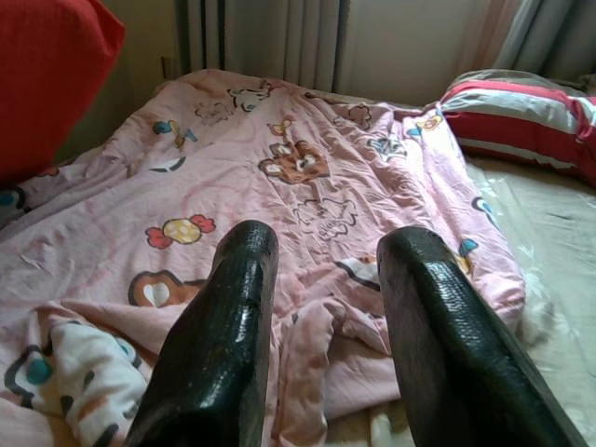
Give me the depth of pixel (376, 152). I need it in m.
0.967 meters
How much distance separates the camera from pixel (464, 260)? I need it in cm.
67.4 centimeters
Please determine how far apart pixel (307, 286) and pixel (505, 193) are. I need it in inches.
25.9 inches
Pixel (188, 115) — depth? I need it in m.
1.020 meters
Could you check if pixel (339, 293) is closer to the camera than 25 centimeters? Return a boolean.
false
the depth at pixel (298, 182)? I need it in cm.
84.9 centimeters
